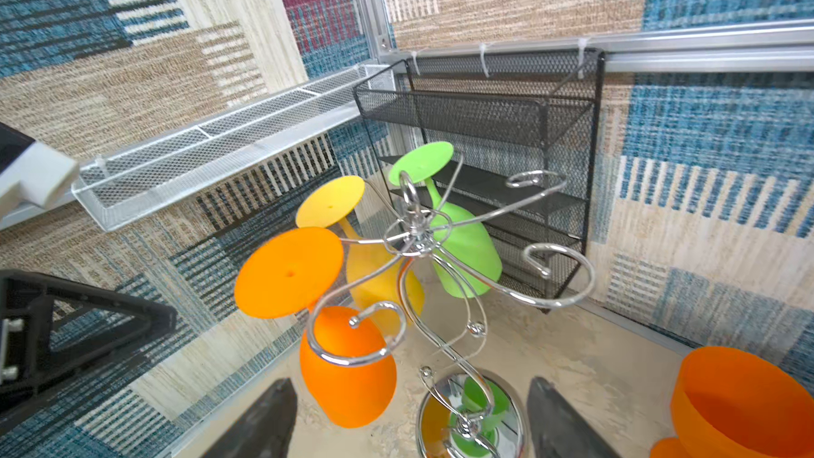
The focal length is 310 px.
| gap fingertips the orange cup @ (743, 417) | 0.378 m |
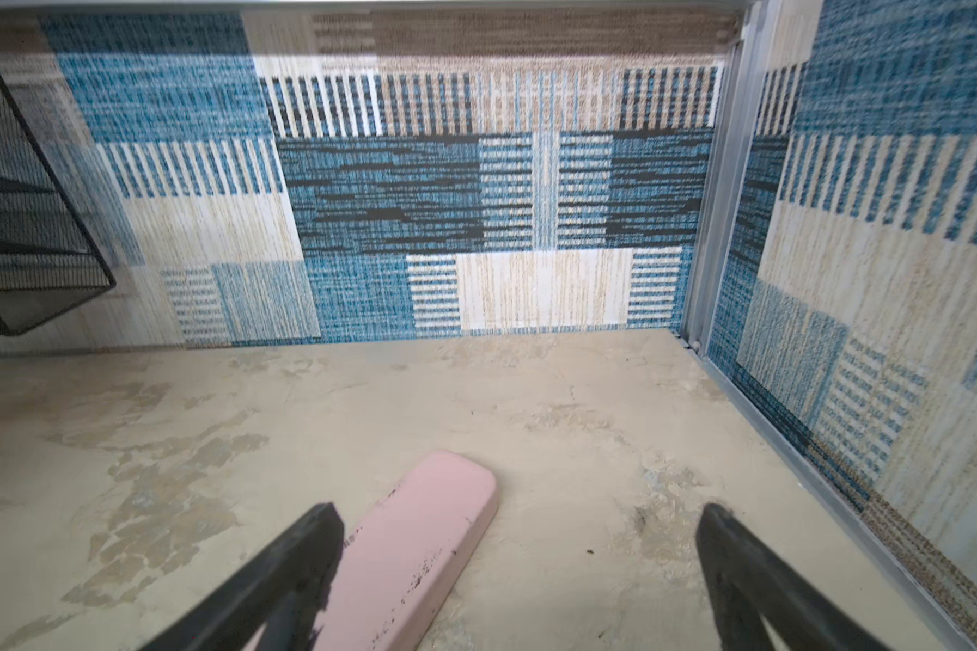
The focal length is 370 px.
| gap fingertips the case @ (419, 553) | 0.169 m |
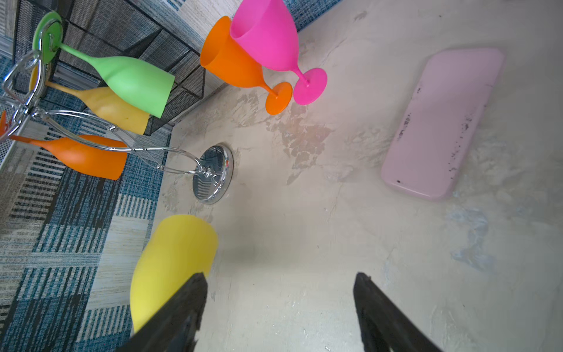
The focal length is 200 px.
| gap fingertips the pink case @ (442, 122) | 0.245 m |
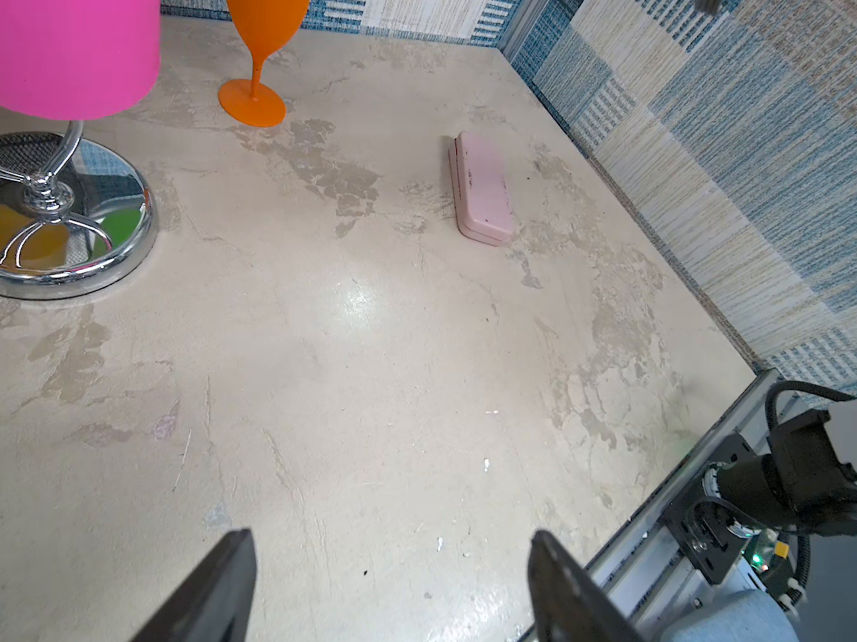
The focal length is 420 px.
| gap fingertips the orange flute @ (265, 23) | 0.432 m |
